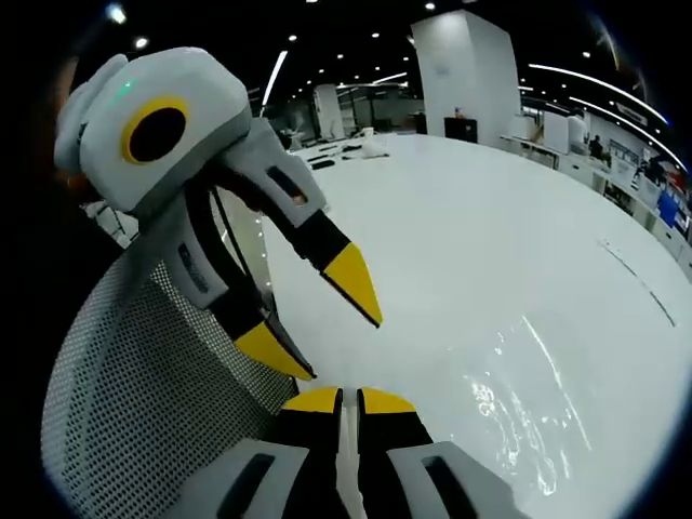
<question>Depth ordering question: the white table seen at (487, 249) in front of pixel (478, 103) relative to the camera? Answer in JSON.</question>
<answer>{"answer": true}</answer>
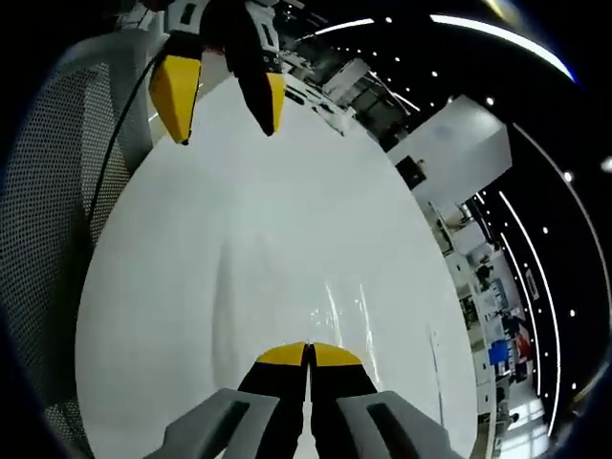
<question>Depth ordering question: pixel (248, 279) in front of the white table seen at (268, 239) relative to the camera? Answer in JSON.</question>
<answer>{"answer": true}</answer>
